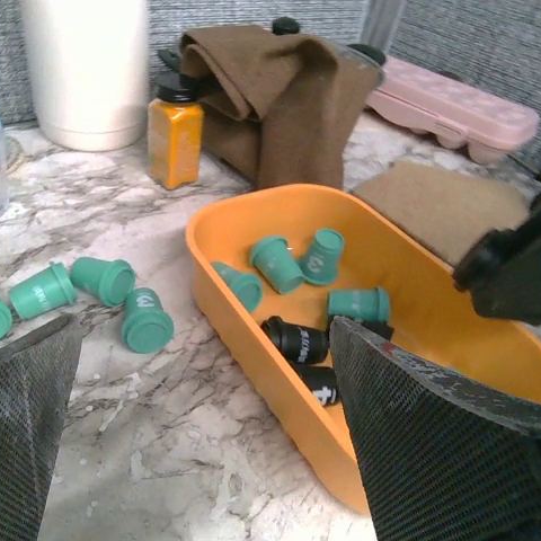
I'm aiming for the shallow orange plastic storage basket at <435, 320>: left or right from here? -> It's right for the shallow orange plastic storage basket at <435, 320>.
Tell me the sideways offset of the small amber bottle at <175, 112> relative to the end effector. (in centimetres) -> My estimate is 2.5 cm to the left.
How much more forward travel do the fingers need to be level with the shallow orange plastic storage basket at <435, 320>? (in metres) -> Looks like 0.100 m.
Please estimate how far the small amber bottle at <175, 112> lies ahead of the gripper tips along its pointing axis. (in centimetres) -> The small amber bottle at <175, 112>: 29.8 cm.
